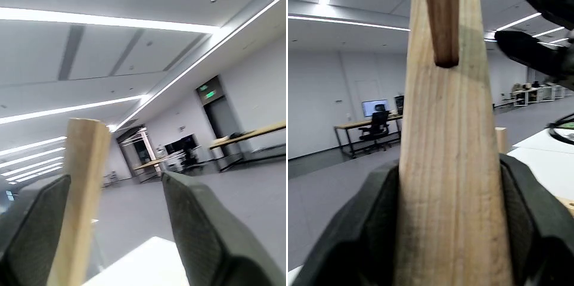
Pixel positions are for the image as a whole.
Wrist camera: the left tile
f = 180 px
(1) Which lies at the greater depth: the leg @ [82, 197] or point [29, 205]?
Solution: I'd go with the leg @ [82, 197].
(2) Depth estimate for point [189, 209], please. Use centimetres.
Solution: Around 7.1 cm.
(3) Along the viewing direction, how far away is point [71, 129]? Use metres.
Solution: 0.124 m or so.
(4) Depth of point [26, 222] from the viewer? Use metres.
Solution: About 0.055 m from the camera.
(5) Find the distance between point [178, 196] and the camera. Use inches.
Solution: I'd estimate 3.1 in.
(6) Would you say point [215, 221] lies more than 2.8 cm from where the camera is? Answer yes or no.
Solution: Yes
